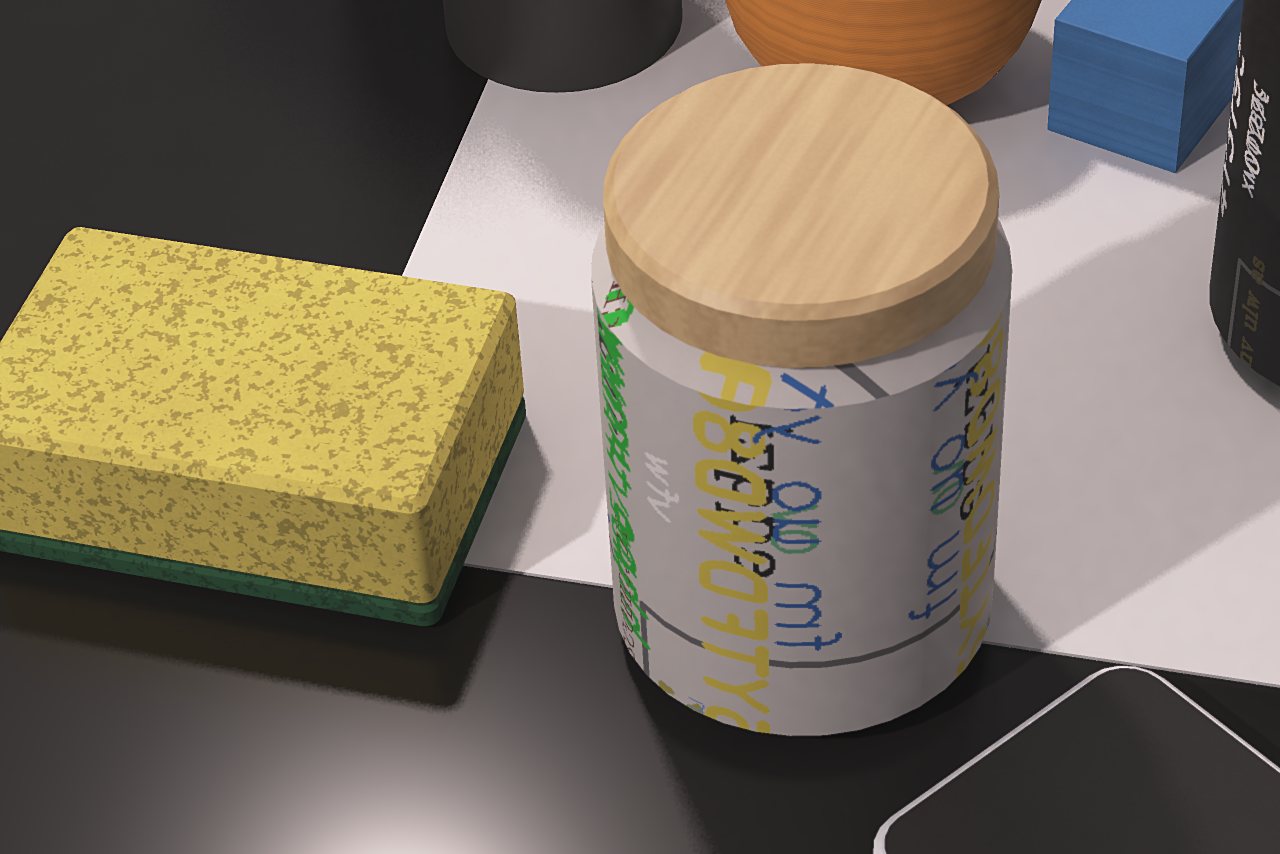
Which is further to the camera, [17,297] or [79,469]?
[17,297]

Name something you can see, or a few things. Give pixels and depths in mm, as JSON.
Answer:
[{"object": "sponge", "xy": [256, 423], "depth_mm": 616}, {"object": "cube", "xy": [1143, 74], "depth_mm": 701}]

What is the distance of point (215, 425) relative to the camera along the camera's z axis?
61.6cm

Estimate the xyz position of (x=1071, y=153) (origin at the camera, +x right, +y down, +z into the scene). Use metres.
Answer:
(0.103, -0.065, 0.722)

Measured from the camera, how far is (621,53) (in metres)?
0.744

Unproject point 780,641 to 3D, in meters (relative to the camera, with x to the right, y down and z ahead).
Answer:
(0.026, 0.040, 0.572)

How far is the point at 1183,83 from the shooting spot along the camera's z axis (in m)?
0.697

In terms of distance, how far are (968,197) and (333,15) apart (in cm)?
28.2

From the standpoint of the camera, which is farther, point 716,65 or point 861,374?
point 716,65

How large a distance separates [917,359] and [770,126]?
0.054m

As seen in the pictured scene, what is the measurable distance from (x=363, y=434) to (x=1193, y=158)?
22.5 centimetres

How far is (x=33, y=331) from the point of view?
63.8 centimetres

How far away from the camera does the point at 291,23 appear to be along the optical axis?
0.773 metres

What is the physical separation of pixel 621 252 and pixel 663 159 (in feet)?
0.076

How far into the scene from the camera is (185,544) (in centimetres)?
62.4

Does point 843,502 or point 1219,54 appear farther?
point 1219,54

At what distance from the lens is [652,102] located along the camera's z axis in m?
0.743

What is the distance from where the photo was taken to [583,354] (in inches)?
26.75
